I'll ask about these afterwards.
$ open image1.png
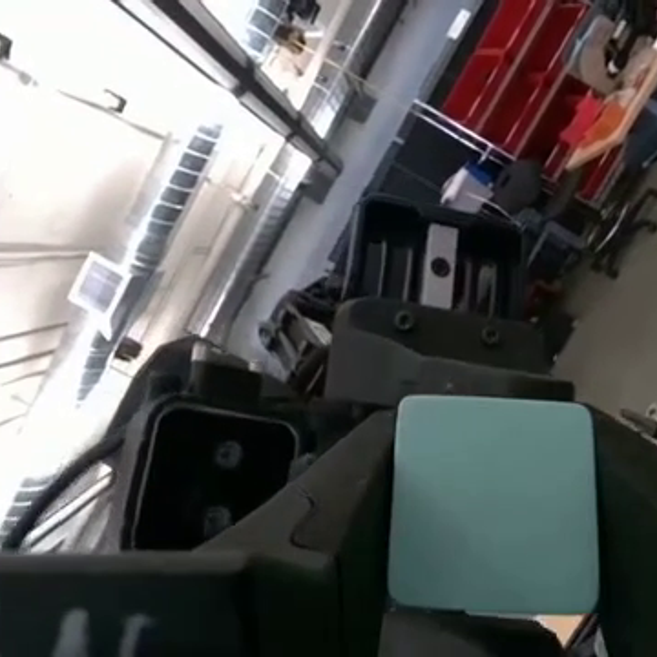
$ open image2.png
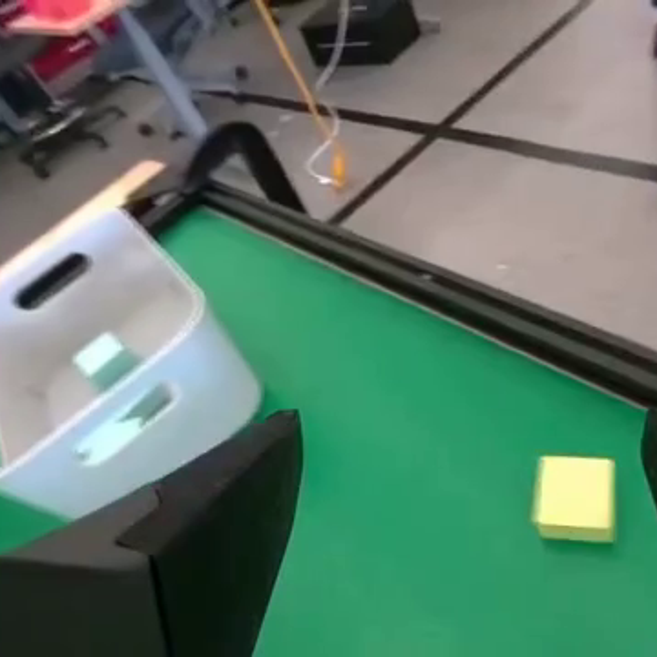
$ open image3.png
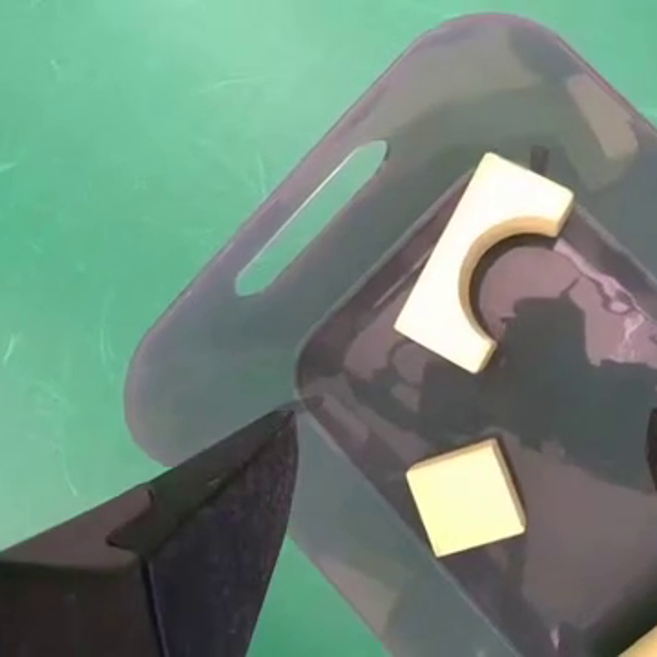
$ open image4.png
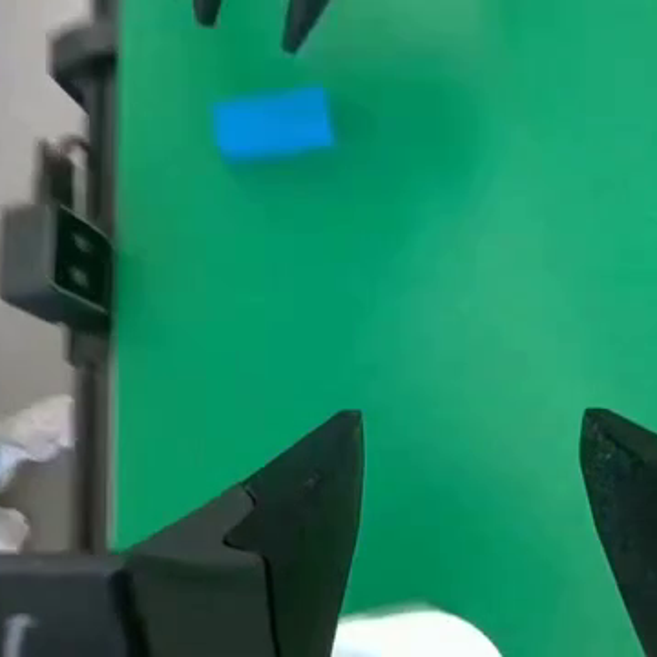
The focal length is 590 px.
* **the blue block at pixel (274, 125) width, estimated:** 0.034 m
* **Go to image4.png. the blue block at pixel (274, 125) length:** 0.059 m
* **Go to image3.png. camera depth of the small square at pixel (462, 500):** 0.189 m
